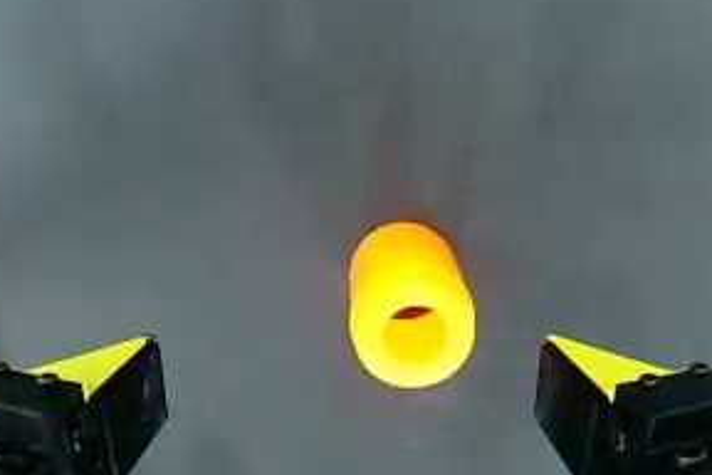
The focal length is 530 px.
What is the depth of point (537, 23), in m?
0.15
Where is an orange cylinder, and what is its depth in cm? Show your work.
Location: (411, 310)
Endpoints: (349, 305), (473, 305)
Size in pixels = 473 - 349 = 124 px
True size ≈ 2.9 cm
Distance from the camera = focal length * true size / size in pixels = 530 * 2.9 / 124 = 12.4 cm
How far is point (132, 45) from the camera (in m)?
0.16
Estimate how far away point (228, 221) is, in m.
0.16
